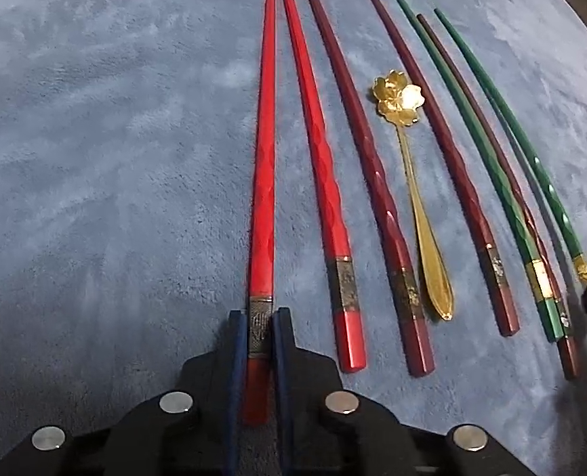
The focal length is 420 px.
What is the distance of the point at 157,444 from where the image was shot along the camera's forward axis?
0.067m

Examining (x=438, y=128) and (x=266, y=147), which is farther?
(x=438, y=128)

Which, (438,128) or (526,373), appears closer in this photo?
(526,373)

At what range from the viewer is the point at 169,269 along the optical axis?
0.130 metres

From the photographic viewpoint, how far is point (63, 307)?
0.376 feet

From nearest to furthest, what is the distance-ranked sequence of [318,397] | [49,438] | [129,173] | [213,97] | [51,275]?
[49,438] → [318,397] → [51,275] → [129,173] → [213,97]

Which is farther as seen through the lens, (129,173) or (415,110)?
(415,110)

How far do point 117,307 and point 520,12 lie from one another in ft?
1.407

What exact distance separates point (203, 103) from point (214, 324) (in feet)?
0.296

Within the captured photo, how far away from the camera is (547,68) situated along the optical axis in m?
0.285

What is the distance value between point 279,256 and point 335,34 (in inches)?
5.36

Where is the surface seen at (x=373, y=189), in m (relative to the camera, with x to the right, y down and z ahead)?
(0.032, -0.019, 0.165)

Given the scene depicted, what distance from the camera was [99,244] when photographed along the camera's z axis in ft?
0.414

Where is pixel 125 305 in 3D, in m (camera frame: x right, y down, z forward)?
(-0.052, 0.022, 0.121)

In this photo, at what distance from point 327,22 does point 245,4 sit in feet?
0.151

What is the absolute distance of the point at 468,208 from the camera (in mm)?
177

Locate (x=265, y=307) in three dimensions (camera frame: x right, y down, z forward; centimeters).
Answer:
(-0.9, 2.2, 13.3)

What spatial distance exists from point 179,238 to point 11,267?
2.33 inches

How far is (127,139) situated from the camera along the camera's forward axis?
145mm

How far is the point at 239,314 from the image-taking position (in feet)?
0.400

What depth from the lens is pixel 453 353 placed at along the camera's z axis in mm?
147

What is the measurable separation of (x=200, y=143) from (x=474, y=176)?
5.17 inches

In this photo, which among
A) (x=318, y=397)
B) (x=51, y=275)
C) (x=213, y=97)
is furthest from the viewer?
(x=213, y=97)
